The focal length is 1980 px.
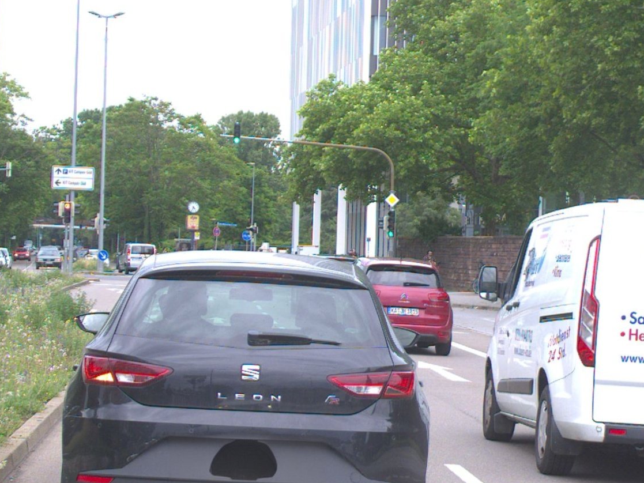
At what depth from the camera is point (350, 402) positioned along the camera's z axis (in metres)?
8.41

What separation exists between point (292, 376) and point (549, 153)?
189ft

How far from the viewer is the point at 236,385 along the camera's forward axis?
8.30m

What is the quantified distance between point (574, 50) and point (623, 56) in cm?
125

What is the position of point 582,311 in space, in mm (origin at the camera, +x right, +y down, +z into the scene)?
(1779, 475, 13431)

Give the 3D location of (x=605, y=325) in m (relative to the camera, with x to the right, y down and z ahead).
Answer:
(1.87, 0.55, 12.96)

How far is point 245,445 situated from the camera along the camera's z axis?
8259 millimetres

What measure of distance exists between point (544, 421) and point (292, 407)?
273 inches

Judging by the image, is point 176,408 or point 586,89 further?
point 586,89

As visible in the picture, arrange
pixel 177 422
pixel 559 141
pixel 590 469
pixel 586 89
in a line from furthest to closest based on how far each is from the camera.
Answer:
pixel 559 141 → pixel 586 89 → pixel 590 469 → pixel 177 422

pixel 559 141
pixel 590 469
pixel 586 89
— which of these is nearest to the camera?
pixel 590 469

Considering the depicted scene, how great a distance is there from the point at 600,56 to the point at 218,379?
140ft

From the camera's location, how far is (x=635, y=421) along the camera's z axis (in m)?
12.8

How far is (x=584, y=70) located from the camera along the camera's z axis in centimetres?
5404

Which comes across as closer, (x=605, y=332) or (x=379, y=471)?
(x=379, y=471)

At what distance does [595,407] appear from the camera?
12.9 metres

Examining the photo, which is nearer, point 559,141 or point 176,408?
point 176,408

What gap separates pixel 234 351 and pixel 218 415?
0.30 m

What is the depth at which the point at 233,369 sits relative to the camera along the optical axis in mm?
8388

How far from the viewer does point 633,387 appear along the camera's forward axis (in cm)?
1280

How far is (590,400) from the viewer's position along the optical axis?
13.1 meters

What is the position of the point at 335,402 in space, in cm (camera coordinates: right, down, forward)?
(6, 67, 833)

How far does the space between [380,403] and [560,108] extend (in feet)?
157
